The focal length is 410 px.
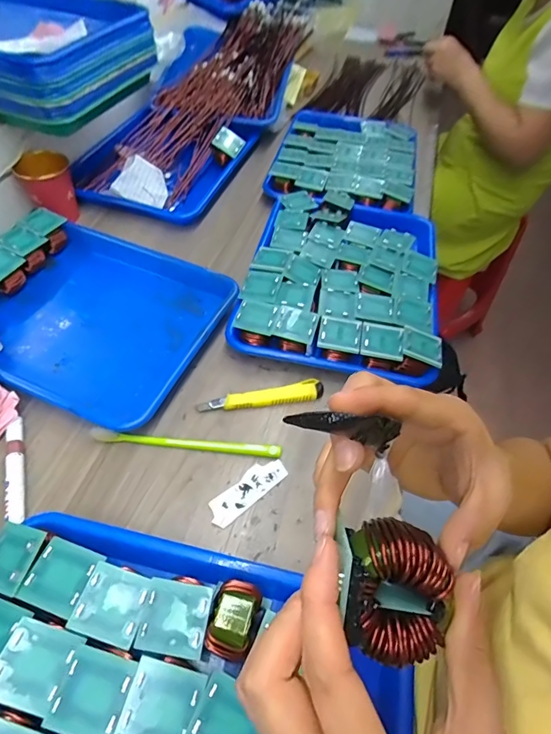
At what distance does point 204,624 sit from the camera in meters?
0.295

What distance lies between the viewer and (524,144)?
0.957 m

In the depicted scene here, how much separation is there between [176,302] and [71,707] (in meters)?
0.419

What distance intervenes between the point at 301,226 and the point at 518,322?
1.344m

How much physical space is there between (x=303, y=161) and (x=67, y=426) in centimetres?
59.0

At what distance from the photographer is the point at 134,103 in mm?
830

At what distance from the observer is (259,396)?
1.499 feet

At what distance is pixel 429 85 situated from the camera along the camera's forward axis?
1106mm

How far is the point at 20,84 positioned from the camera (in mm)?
495

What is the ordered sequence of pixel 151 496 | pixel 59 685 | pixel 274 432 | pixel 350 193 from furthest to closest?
pixel 350 193, pixel 274 432, pixel 151 496, pixel 59 685

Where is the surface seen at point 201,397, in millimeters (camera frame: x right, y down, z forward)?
(-82, 34, 461)

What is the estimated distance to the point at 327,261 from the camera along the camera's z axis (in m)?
0.550

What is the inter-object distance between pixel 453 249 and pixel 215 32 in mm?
841

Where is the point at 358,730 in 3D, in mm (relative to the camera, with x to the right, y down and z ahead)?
(25, 109, 123)

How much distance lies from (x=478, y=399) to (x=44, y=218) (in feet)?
5.132

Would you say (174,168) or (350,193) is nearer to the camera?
(350,193)

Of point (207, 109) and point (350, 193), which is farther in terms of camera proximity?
point (207, 109)

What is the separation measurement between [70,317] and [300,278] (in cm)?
29.7

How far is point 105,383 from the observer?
1.525 ft

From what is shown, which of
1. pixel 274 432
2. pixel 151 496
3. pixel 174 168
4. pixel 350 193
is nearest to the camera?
pixel 151 496

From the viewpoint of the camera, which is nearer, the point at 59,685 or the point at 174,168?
the point at 59,685

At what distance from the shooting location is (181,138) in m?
0.757

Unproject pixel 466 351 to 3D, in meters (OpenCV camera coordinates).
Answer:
(0.745, -0.059, 1.609)
